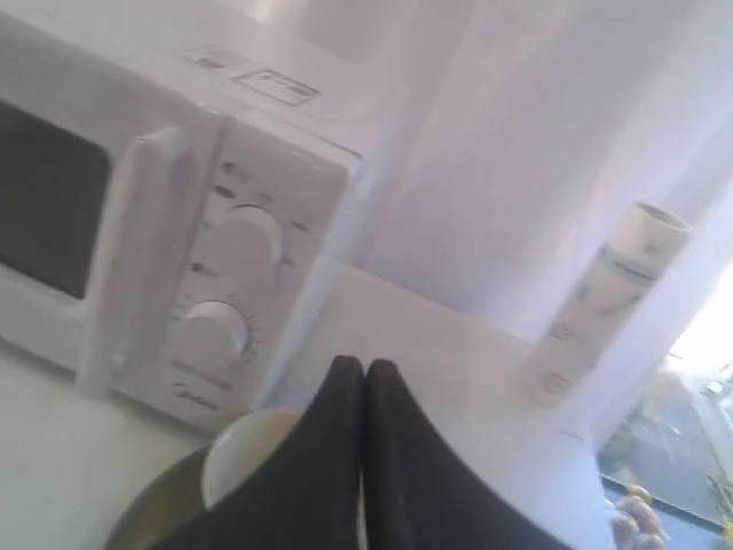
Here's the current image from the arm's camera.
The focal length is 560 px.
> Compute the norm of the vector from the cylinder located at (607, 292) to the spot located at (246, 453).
About 410 mm
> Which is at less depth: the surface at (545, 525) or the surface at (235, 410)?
The surface at (235, 410)
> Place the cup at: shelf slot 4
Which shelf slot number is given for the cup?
Slot 4
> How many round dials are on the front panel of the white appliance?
There are two round dials on it.
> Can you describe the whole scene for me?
A white microwave with a dark door window and control dials sits at the left on a light surface, with a pale backdrop behind it. Dark gripper fingers reach in from the bottom over a rounded white object, and a white cylinder with faint markings stands to the right. The view is tilted and hazy, with a bright, cluttered area at the far right edge.
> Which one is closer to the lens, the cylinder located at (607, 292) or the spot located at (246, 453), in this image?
The spot located at (246, 453)
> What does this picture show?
A white microwave stands on a pale surface, with dark gripper fingers in front of a rounded white object and a tall white cylinder off to the right.
